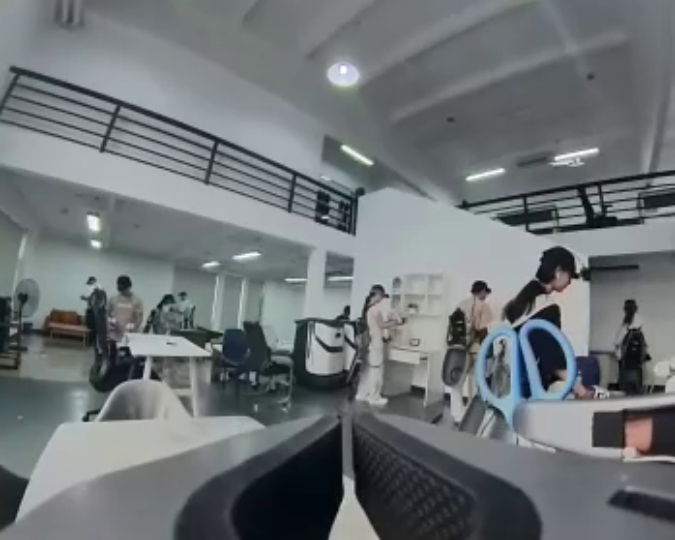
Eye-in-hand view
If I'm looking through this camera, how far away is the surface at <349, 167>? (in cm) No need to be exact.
708 cm
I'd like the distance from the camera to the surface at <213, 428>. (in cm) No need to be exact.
83 cm
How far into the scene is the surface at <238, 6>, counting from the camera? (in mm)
3667 mm
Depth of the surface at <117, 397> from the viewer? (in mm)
904 mm
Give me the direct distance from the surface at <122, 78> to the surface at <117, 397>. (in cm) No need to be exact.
433 cm
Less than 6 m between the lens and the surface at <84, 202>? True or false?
true
